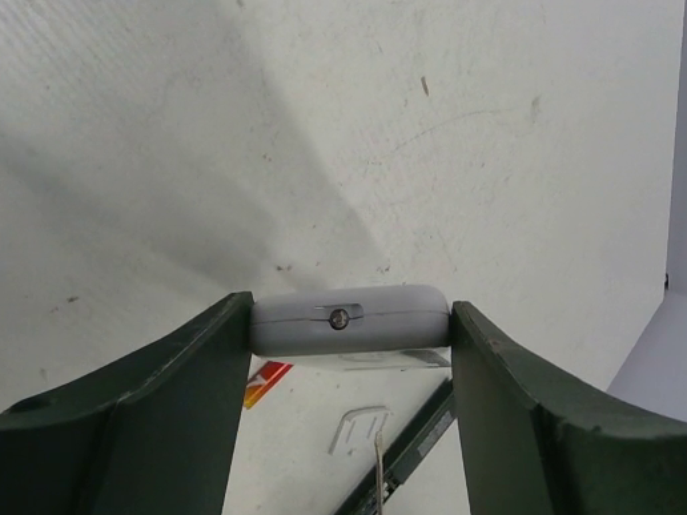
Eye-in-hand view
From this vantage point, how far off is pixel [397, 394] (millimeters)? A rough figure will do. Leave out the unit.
396

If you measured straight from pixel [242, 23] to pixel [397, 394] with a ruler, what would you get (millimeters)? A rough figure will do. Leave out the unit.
283

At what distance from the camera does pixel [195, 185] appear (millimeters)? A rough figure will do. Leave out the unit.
223

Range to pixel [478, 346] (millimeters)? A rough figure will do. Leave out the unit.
103

